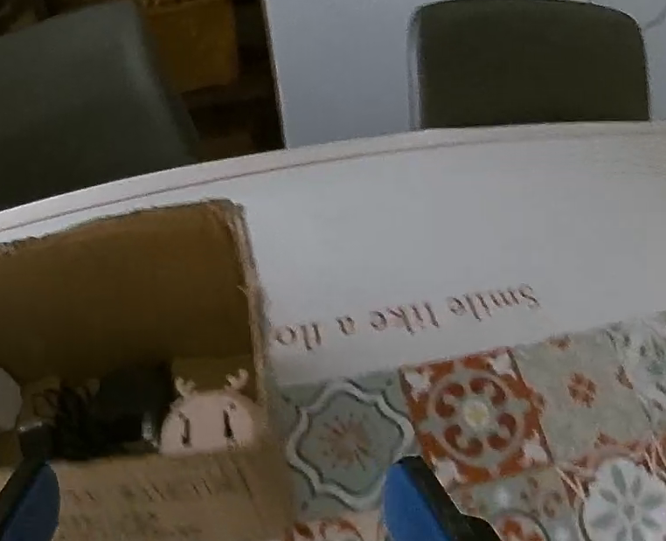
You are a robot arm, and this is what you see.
Next, the distance between point 324,506 and point 453,249. (in centimeters) Format: JSON
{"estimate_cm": 25.1}
Where in the image do you see a beige deer-face toy, and how far from the camera (in centimeters)? Format: JSON
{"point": [210, 425], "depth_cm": 29.9}
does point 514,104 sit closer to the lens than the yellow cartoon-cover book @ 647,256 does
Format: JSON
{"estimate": null}
